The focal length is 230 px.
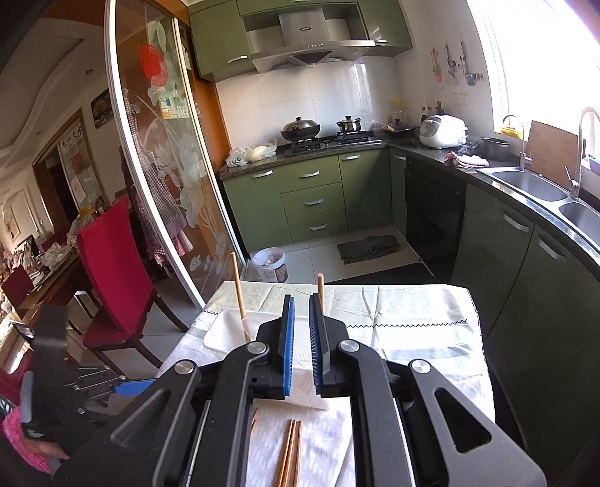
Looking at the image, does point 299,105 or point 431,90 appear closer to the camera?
point 431,90

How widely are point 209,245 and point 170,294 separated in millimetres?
911

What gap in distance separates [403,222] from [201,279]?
1.449 meters

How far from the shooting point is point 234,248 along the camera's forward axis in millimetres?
1765

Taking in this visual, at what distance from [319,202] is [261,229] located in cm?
51.8

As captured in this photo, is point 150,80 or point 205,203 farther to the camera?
point 205,203

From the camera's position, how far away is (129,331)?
2.820 ft

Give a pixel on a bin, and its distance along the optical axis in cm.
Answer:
(270, 264), 172.2 cm

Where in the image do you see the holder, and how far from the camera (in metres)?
(225, 330), 0.265 metres

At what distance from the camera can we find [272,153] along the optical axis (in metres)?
1.776

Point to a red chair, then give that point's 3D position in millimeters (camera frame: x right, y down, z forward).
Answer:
[113,270], at (-852, 106, 809)

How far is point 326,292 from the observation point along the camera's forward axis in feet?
1.603

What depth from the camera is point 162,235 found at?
0.824 meters

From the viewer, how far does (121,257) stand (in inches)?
35.03

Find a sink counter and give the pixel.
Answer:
(525, 184)

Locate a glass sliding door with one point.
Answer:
[169, 169]

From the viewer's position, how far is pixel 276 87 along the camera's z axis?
1715 mm

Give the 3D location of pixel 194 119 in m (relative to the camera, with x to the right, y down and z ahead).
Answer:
(-0.698, -0.859, 1.264)

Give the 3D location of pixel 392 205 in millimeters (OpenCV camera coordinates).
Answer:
(774, -345, 1760)

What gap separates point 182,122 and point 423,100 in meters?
1.846

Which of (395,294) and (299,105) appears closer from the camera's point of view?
(395,294)

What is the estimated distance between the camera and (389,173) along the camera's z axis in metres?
1.625
